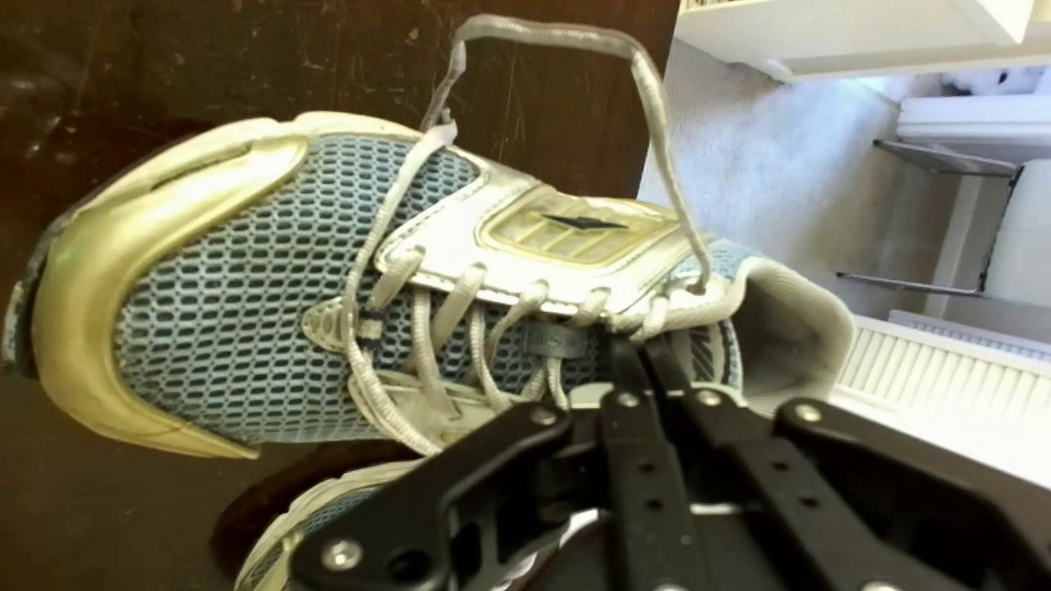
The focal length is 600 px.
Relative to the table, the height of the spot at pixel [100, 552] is 0 mm.
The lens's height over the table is 392 mm.
